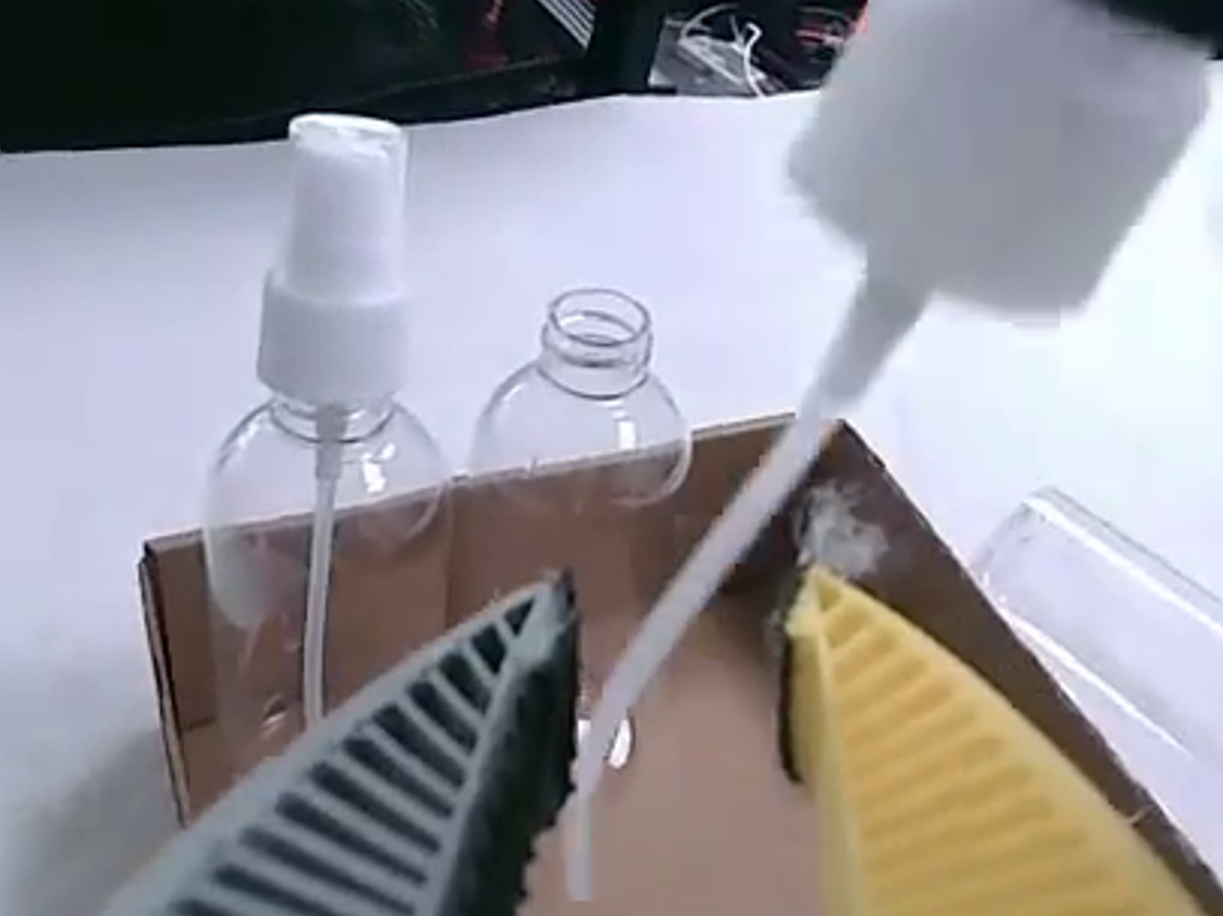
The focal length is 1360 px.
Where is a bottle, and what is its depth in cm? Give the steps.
Pixel: (329, 474)
Endpoints: (223, 440), (433, 444)
Span in the image = sqrt((433 - 223)^2 + (444 - 440)^2) = 210 px
Actual span: about 3.5 cm
Distance from the camera = focal length * actual span / span in the image = 1360 * 3.5 / 210 = 22.7 cm
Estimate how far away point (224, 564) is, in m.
0.227
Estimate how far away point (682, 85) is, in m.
2.117
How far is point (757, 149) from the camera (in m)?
0.549
